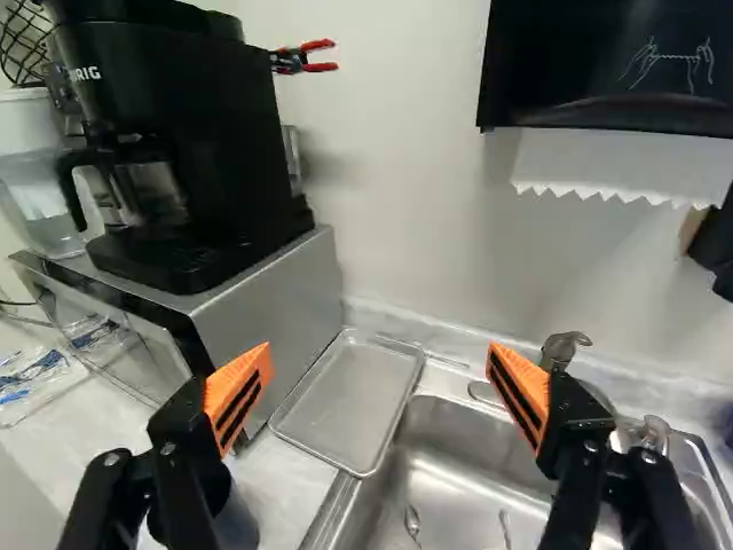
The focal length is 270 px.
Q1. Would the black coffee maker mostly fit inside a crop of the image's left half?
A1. yes

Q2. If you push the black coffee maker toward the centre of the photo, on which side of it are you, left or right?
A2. left

